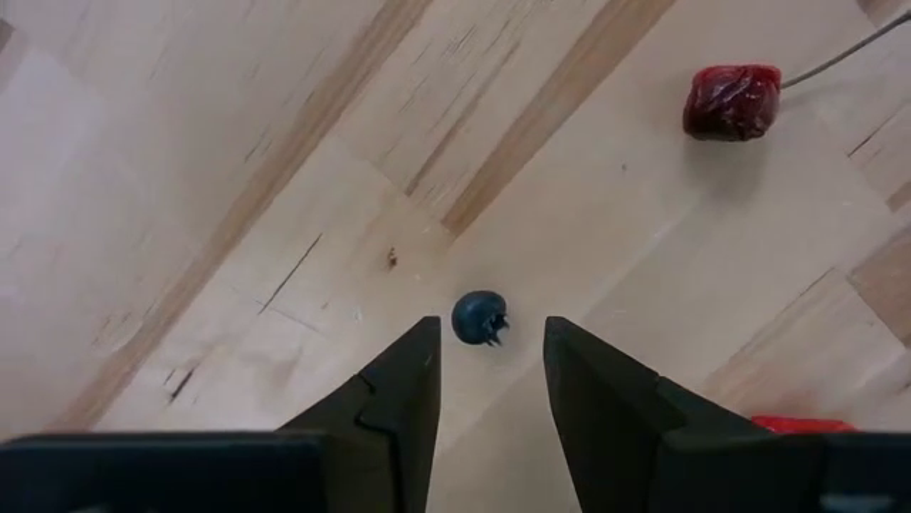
distance from camera to the tiny dark blue berry seen at column 480, row 317	123 mm
width of the dark red berry seen at column 733, row 100 in scene	21 mm
the tiny dark blue berry seen at column 480, row 317_width	14 mm
depth reading for the dark red berry seen at column 733, row 100	104 mm
